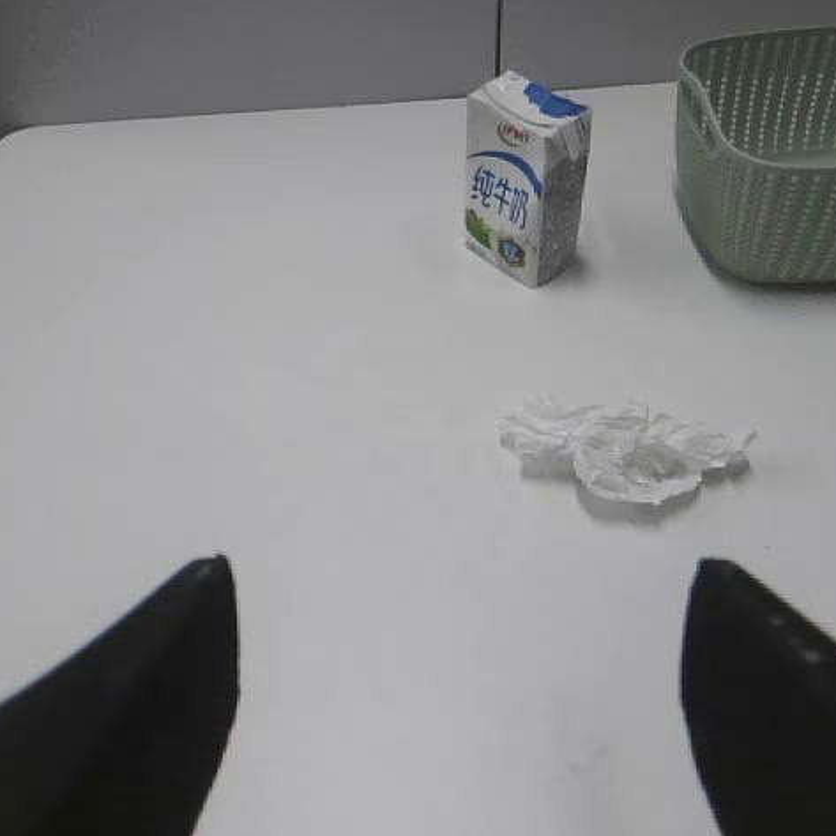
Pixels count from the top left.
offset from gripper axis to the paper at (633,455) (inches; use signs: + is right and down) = (4, 4)
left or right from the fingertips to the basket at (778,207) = right
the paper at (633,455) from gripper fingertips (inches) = 13
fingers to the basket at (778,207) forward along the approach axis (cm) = 38
